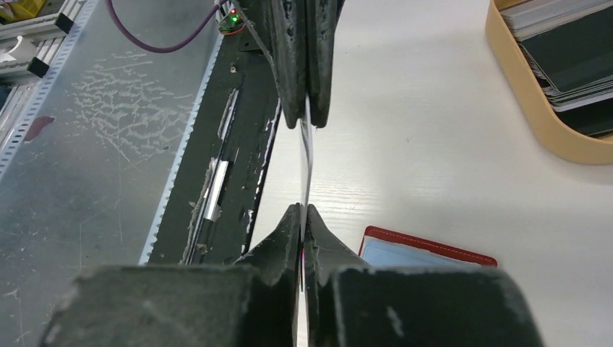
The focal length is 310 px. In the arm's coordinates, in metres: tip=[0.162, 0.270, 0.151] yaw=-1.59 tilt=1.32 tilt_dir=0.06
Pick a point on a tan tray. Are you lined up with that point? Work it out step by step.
Tan tray: pixel (584, 150)
Going straight down, the gripper lands at: (351, 257)
Error right in the image ≈ 0.178 m
Error up in the image ≈ 0.061 m
Image right, in the arm's axes = (cos(yaw), sin(yaw)) = (cos(-1.59), sin(-1.59)) = (-0.019, -1.000)
Image up, in the arm's axes = (-sin(yaw), cos(yaw)) = (1.000, -0.019)
Move = error right · image right + error up · image up = 0.178 · (-0.019, -1.000) + 0.061 · (1.000, -0.019) = (0.058, -0.179) m
Goal = tip + move = (0.162, 0.270) + (0.058, -0.179) = (0.220, 0.091) m
Length of the move = √(0.058² + (-0.179)²) = 0.188 m
Lined up (within 0.02 m)? 0.188 ≥ 0.02, so no
